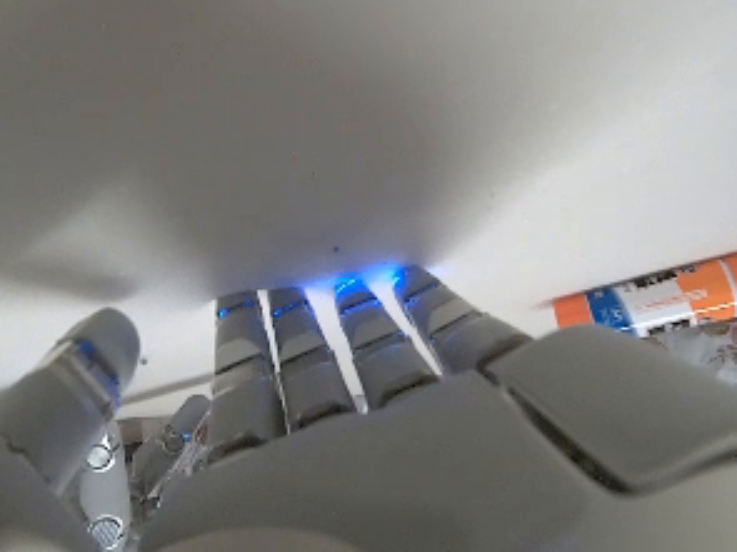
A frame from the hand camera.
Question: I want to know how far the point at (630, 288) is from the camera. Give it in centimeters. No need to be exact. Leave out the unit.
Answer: 30

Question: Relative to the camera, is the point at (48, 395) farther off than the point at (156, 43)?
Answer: yes

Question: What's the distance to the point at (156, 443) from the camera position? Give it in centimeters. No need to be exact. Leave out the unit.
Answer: 30

